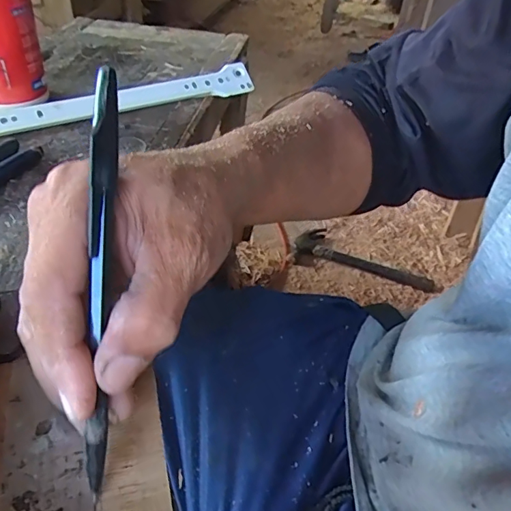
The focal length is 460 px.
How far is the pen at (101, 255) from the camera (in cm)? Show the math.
Edges: (107, 64), (98, 494)
Physical size parallel to the image plane ≈ 15.3 cm
Apparent size = √((107 − 98)² + (494 − 64)²) = 430 px
Depth = focal length × physical size ÷ apparent size = 460 × 15.3 ÷ 430 = 16.4 cm
